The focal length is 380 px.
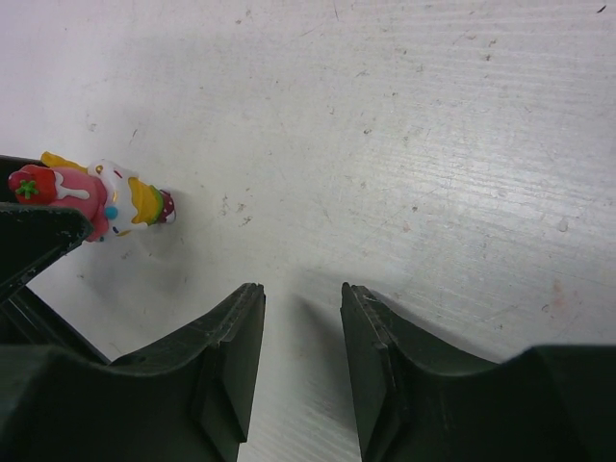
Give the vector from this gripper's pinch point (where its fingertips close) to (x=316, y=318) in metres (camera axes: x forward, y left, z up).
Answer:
(0.011, -0.007, -0.019)

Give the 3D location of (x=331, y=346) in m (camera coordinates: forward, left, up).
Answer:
(0.156, -0.010, -0.048)

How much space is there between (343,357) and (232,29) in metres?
0.176

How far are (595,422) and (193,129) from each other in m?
0.214

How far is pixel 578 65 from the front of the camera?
11.9 cm

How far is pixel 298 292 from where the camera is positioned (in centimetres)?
16.6

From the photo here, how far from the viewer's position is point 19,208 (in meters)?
0.135

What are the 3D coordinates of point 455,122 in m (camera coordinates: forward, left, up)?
(0.137, -0.054, 0.039)

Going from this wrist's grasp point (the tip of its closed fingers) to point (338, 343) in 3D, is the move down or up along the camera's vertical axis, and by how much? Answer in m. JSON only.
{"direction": "down", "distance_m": 0.027}

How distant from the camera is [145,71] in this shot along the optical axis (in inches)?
9.53

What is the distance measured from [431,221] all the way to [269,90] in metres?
0.103

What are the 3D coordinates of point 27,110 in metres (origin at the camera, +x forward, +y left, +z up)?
(0.332, 0.247, 0.106)

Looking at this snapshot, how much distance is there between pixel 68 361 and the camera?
1.43 inches

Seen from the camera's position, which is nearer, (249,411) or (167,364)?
(167,364)

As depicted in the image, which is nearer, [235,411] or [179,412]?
[179,412]

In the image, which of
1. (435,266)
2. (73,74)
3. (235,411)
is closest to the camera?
(235,411)

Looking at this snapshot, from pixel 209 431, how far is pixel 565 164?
125 mm

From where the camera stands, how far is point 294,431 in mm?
161

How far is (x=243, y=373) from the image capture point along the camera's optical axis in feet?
0.355

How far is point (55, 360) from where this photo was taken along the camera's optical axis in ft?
0.113

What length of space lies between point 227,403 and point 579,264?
0.358 ft

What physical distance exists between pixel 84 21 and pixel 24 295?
22.1 cm

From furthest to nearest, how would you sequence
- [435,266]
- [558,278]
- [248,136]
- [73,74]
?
[73,74] → [248,136] → [435,266] → [558,278]

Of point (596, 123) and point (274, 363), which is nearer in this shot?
point (596, 123)

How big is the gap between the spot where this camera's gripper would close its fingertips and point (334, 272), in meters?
0.017

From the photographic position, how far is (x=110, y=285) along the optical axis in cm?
24.2

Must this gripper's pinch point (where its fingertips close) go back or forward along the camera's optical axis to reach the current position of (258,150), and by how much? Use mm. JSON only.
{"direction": "forward", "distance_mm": 37}
